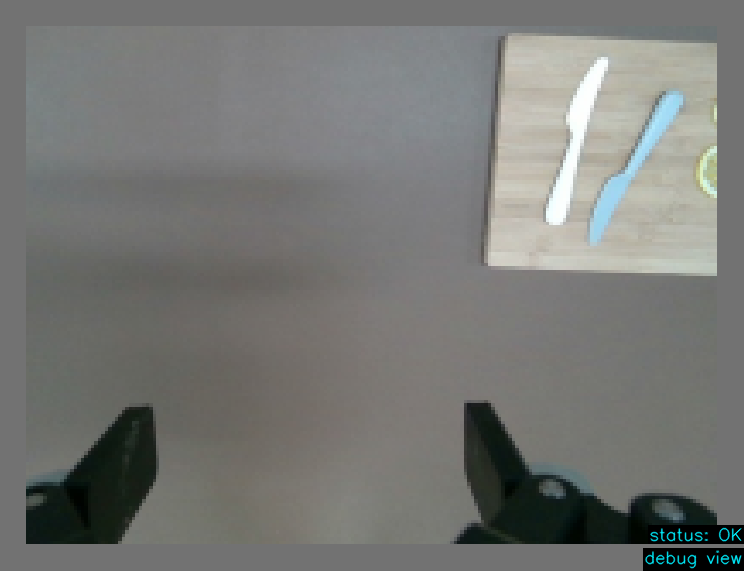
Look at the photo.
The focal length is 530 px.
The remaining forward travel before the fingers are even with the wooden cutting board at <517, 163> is 38.8cm.
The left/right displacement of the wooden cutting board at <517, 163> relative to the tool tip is 19.3cm to the right.
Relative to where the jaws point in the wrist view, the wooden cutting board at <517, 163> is 7.4cm up.
